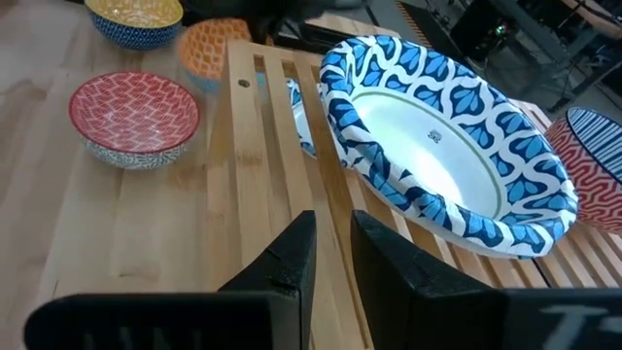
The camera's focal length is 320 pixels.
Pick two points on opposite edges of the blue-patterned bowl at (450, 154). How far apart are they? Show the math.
Actual size ~ 16.4 cm
Opposite edges: (325, 56), (560, 237)
Size in the image = sqrt((560 - 325)**2 + (237 - 56)**2) = 297 px
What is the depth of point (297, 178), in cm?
19.6
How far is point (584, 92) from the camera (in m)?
3.504
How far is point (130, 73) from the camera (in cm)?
35.2
